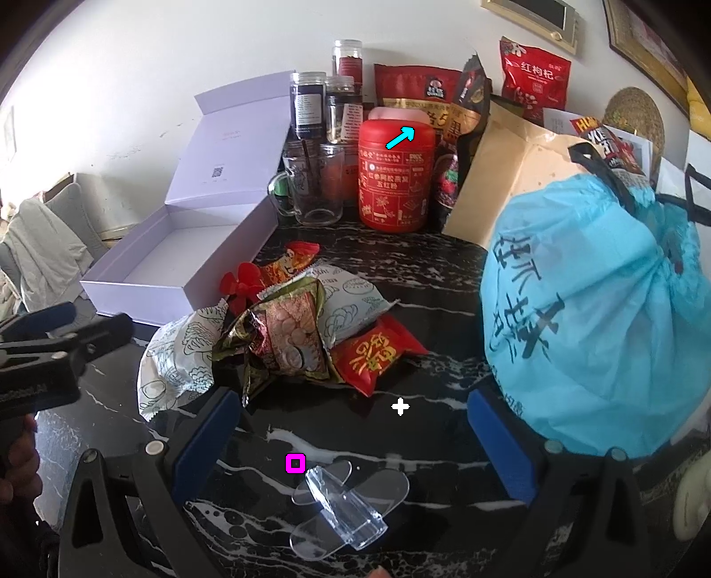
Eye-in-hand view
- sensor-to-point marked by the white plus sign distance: 19.1 centimetres
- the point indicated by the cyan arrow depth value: 27.4 centimetres
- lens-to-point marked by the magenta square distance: 16.0 centimetres
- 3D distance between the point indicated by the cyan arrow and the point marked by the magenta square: 35.4 centimetres
